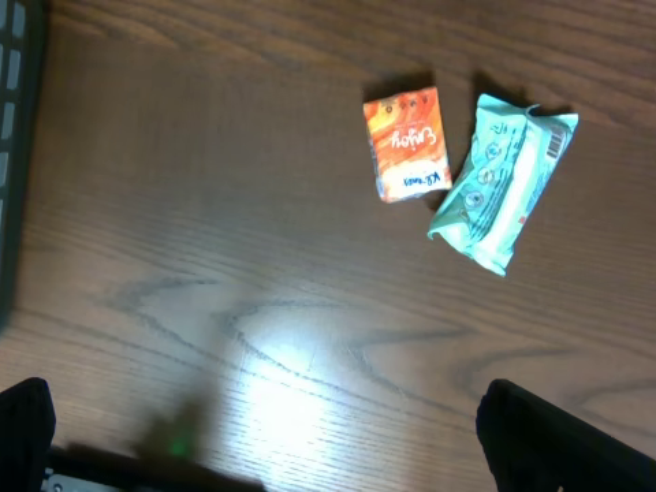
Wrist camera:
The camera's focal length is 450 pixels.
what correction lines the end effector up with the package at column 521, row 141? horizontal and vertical Right by 7.4 inches and up by 0.0 inches
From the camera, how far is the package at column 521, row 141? 12.6 inches
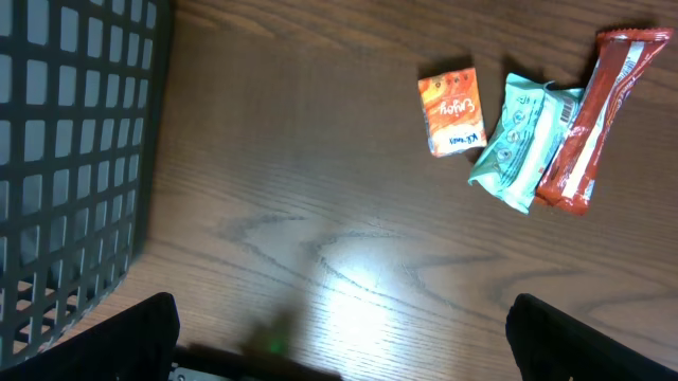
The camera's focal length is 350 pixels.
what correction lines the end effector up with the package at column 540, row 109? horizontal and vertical Right by 7.4 inches and up by 0.0 inches
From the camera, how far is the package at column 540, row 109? 12.6 inches
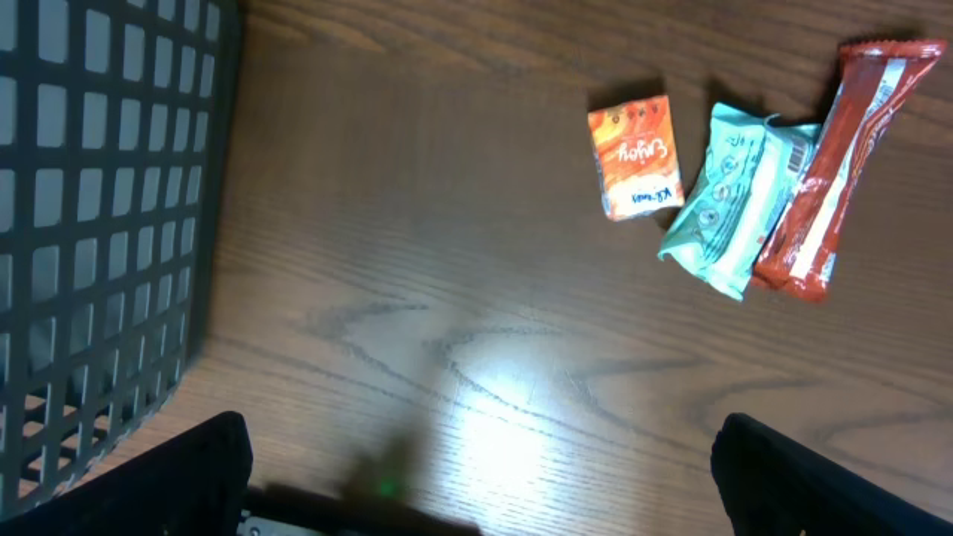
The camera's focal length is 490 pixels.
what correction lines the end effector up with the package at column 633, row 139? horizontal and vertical Right by 3.9 inches and up by 0.4 inches
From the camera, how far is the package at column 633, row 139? 12.4 inches
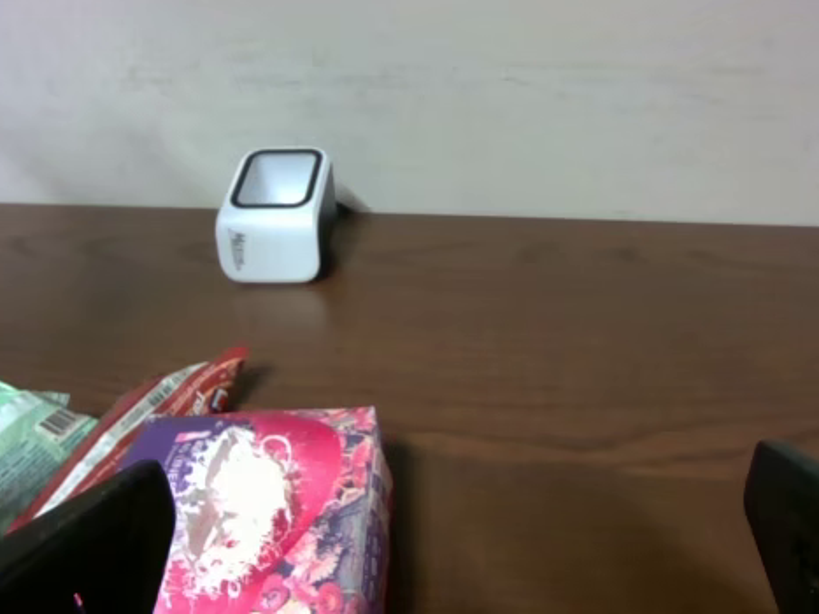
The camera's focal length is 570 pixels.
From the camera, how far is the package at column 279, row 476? 9.4 inches
